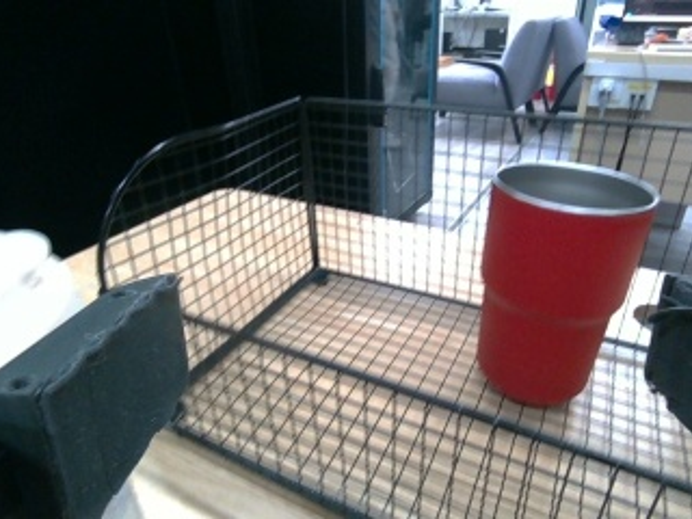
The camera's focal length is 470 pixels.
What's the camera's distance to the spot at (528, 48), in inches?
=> 123 inches
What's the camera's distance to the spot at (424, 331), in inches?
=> 15 inches
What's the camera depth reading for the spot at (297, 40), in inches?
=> 55 inches
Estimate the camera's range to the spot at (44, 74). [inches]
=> 41 inches
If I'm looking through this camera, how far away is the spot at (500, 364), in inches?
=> 11 inches
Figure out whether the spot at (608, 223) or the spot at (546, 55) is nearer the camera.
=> the spot at (608, 223)
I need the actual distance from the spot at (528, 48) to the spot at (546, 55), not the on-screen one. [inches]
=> 7 inches
